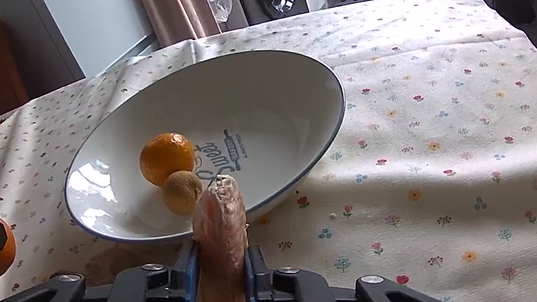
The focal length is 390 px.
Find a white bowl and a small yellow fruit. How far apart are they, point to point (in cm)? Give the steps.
White bowl: at (261, 116), depth ≈ 30.1 cm
Small yellow fruit: at (183, 187), depth ≈ 23.7 cm
Difference across the image ≈ 7.4 cm
Depth difference = 30.1 - 23.7 = 6.4 cm
Total distance = √(difference across the image² + depth difference²) = √(7.4² + 6.4²) = 9.8 cm
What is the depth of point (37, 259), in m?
0.273
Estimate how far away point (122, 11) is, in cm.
113.7
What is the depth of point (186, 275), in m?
0.102
